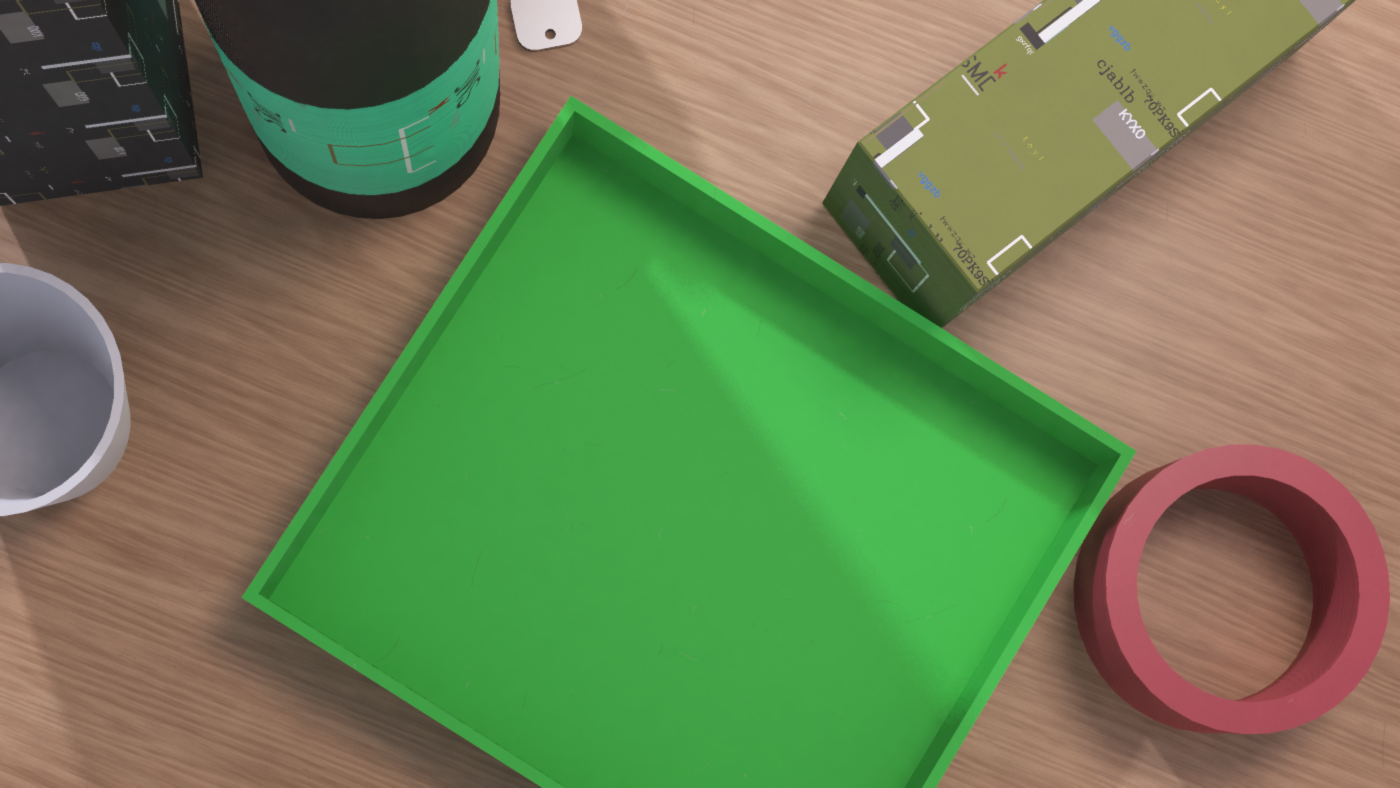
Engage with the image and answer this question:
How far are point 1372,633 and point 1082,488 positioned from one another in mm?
111

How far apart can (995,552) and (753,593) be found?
8.7 cm

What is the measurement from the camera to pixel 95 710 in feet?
2.693

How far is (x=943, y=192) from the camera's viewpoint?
30.30 inches

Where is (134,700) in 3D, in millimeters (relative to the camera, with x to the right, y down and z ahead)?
(-193, 105, 822)

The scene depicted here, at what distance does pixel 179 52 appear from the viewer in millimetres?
830

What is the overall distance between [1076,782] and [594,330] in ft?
0.759

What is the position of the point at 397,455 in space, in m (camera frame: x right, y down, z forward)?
(-0.105, 0.021, 0.837)

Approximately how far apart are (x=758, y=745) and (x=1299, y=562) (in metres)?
0.204

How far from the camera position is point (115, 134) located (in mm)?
772

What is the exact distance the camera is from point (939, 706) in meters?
0.839

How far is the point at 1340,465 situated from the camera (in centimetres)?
86.4

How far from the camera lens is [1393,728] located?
0.852 metres

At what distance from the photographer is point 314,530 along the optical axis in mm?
831
